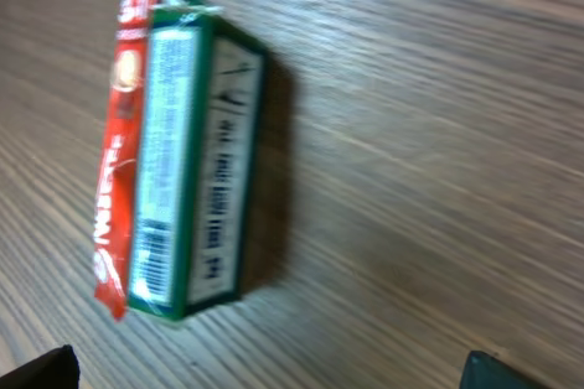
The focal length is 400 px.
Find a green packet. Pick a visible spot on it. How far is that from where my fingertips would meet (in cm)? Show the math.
Where the fingertips would meet: at (268, 369), depth ≈ 9.5 cm
Green packet: at (207, 57), depth ≈ 11.5 cm
Forward = object depth - fingertip depth = 11.5 - 9.5 = 2.0 cm
Right of the fingertips ≈ -1.7 cm
Down from the fingertips ≈ -8.2 cm
Straight-line distance = √(forward² + right² + down²) = √(2.0² + (-1.7)² + (-8.2)²) = 8.6 cm
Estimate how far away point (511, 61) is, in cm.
10.2
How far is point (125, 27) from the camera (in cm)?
16.1
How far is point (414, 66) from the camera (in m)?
0.114
